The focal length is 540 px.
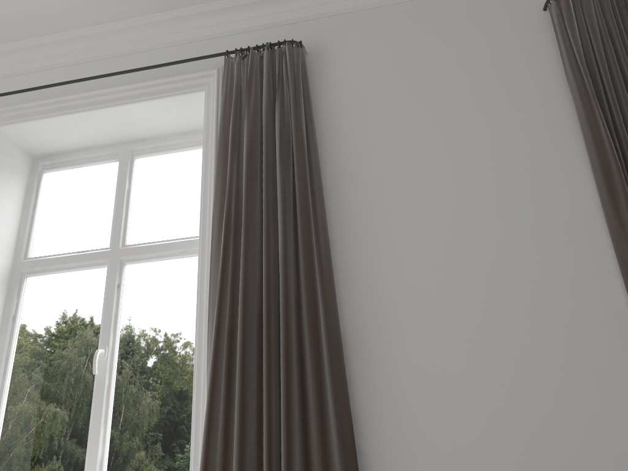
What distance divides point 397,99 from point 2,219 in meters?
2.01

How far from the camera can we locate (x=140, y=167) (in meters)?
2.88

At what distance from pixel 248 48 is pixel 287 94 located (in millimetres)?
344

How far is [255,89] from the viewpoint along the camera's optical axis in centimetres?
233

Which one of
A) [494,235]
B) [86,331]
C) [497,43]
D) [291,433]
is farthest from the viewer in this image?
[86,331]

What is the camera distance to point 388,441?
5.85ft

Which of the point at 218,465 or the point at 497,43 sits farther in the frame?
the point at 497,43

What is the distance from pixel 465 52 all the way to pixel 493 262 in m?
0.96

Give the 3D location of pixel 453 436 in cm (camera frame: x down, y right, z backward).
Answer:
(65, 45, -175)

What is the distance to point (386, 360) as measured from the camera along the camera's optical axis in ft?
6.19

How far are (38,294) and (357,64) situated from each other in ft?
6.23

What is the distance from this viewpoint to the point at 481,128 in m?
2.17

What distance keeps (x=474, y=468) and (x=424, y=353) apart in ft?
1.26

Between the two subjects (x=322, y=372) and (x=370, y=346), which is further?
(x=370, y=346)

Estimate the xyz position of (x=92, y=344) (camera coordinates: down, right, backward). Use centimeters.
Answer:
(51, -103, -253)

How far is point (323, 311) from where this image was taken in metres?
1.92

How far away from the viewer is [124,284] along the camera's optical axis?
2.62 metres

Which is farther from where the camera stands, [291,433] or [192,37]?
[192,37]

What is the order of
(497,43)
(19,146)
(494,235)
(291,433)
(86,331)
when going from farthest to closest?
1. (19,146)
2. (86,331)
3. (497,43)
4. (494,235)
5. (291,433)

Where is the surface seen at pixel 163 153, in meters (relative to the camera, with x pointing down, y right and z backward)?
(-0.43, -0.80, -2.88)

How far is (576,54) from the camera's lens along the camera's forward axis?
212cm

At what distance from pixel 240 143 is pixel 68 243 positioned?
1146 mm

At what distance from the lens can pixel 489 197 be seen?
2049 millimetres
